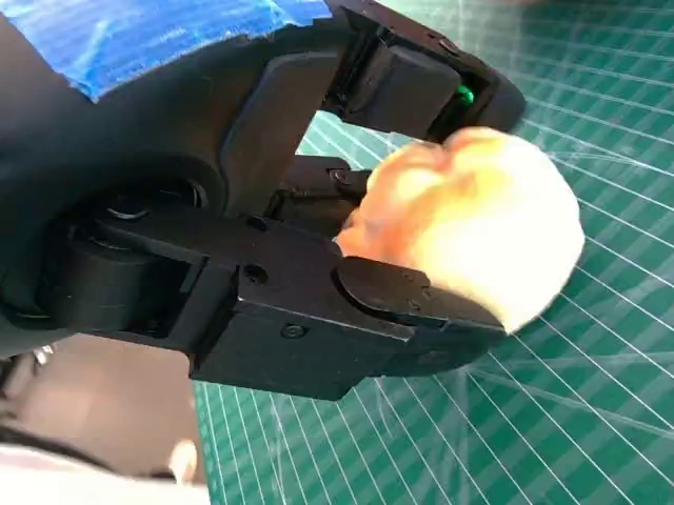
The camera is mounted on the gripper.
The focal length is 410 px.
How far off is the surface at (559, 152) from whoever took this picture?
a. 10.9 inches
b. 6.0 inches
b.

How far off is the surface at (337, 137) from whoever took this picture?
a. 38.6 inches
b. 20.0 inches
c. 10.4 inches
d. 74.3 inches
c.

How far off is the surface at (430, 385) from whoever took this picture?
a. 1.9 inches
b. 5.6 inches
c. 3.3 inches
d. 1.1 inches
b.

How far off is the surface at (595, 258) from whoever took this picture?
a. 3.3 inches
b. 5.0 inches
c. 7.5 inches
b.

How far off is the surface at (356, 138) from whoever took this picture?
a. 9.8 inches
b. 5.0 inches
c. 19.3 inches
a.

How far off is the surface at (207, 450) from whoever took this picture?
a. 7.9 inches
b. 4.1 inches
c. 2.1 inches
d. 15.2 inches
a.

